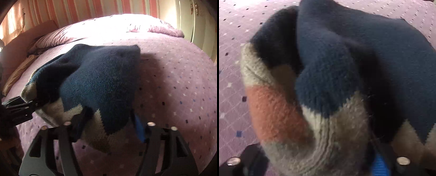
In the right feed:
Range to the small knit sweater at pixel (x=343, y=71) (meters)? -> 0.086 meters.
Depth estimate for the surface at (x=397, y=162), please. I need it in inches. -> 2.9 inches.
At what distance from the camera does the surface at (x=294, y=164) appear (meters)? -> 0.070 meters.
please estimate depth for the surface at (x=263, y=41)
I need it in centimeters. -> 11.8 centimeters.
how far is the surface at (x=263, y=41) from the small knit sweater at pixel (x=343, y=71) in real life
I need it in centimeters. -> 7.3 centimeters.
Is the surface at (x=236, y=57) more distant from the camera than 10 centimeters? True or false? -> True.
